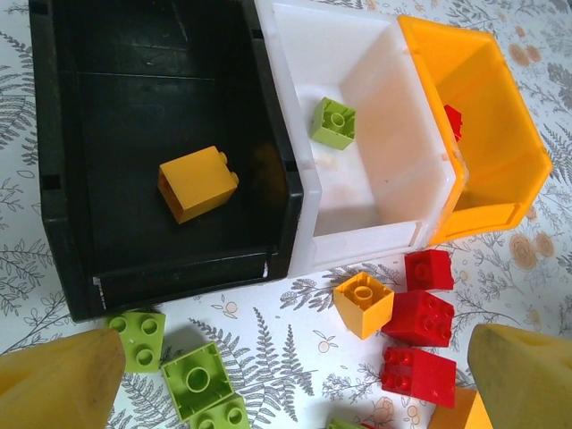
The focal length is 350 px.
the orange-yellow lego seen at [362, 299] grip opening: 4 centimeters
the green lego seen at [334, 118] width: 4 centimeters
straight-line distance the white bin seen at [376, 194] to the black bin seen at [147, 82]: 20 centimeters
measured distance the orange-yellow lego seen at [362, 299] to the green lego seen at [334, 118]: 15 centimeters
